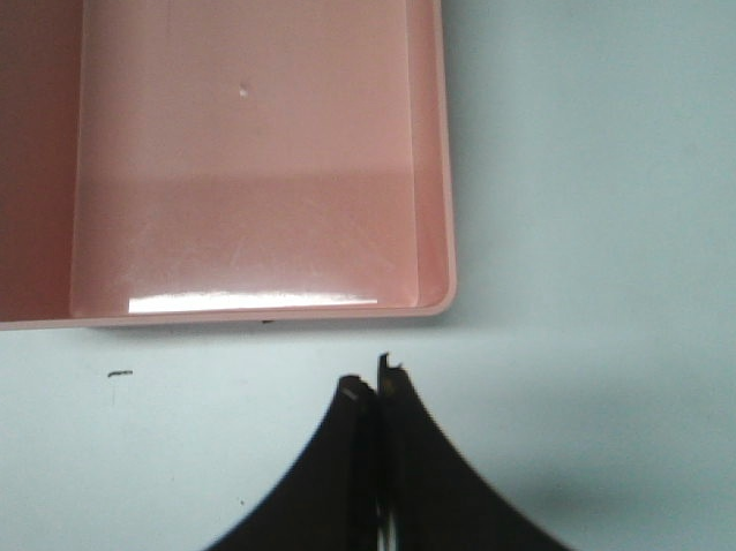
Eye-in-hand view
Query: Estimate how far point x=290, y=186 lies from point x=421, y=149 in the physical scene. Use centimeters.
Result: They're about 8.8 centimetres apart.
Query: Depth reading at point x=290, y=186 in centimeters?
Result: Roughly 36.7 centimetres from the viewpoint.
Query: point x=421, y=149 or point x=333, y=520 nearer to camera
Result: The nearer one is point x=333, y=520.
Query: Now find how far point x=277, y=80 is from point x=333, y=520. Use centimeters.
Result: 35.4 centimetres or so.
Query: please estimate depth for point x=277, y=80
Use centimeters.
Result: I'd say 37.9 centimetres.
Query: What's the as-the-crow-flies distance from point x=403, y=462 to point x=181, y=115 in centimeters?
Result: About 34.7 centimetres apart.
Query: Let me know the depth of point x=403, y=462. Use centimeters.
Result: It's 8.1 centimetres away.
Query: How far from the camera would you say point x=232, y=190 is in centimeters?
Result: Point x=232, y=190 sits about 36.7 centimetres away.
